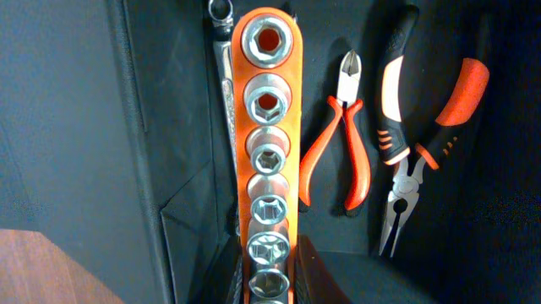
How much deeper does pixel (319,185) sit in the image than pixel (265,29)? Report lengths in centimeters. Reply in plain English.
Answer: Roughly 13.6 centimetres farther from the camera.
How much deeper does pixel (408,286) sit in the image than pixel (380,40)? Report lengths in centimeters. Reply in plain English.
Answer: Roughly 3.0 centimetres farther from the camera.
How much deeper does pixel (218,118) sit in the image than pixel (269,152)? Report lengths in centimeters. Reply in plain English.
Answer: Roughly 11.5 centimetres farther from the camera.
